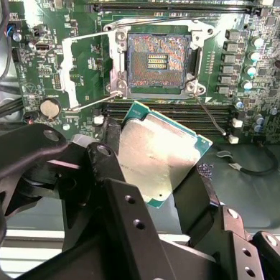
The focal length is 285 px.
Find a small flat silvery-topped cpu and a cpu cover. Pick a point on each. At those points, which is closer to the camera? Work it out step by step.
Small flat silvery-topped cpu: at (160, 158), depth ≈ 14.5 cm
Cpu cover: at (68, 68), depth ≈ 28.5 cm
Comparison: 14.5 < 28.5
Closer to the camera: small flat silvery-topped cpu
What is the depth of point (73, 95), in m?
0.302
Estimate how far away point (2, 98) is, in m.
0.324
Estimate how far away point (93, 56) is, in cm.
27.8
